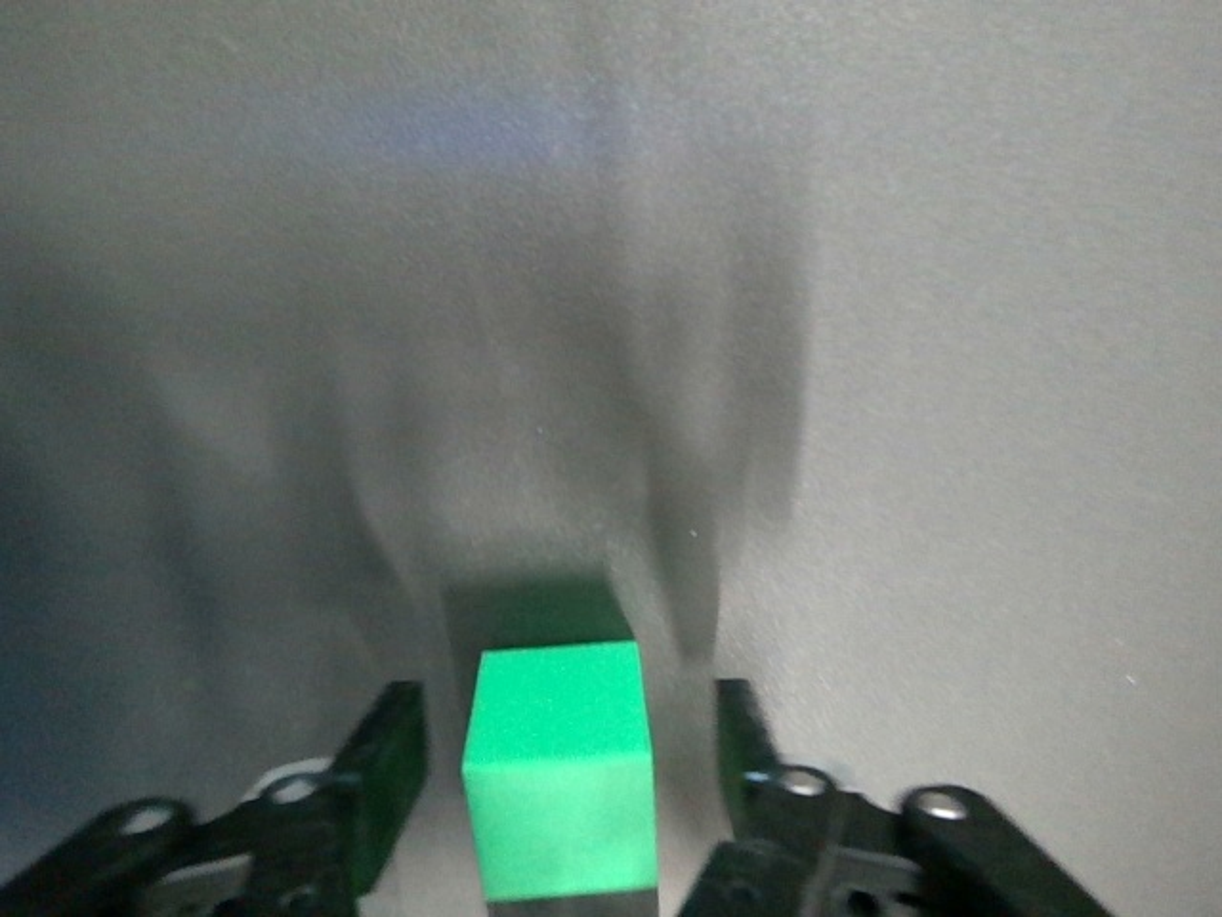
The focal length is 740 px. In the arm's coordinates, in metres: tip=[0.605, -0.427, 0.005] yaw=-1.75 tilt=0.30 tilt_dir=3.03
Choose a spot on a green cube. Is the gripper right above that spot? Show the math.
Green cube: at (560, 767)
Going straight down, the gripper lands at: (570, 746)
Error right in the picture: about 0.001 m
Error up in the picture: about 0.025 m (measured in the arm's xy plane; from this camera angle, the point appears below the landing spot)
Picture right, in the arm's axes = (cos(yaw), sin(yaw)) = (cos(-1.75), sin(-1.75)) = (-0.178, -0.984)
Picture up, in the arm's axes = (-sin(yaw), cos(yaw)) = (0.984, -0.178)
Move = error right * picture right + error up * picture up = 0.001 * (-0.178, -0.984) + 0.025 * (0.984, -0.178) = (0.024, -0.005) m
New position = tip + move = (0.605, -0.427) + (0.024, -0.005) = (0.629, -0.432) m
Length of the move = sqrt(0.024^2 + (-0.005)^2) = 0.025 m
Lined up (within 0.02 m)? 0.025 >= 0.02, so no
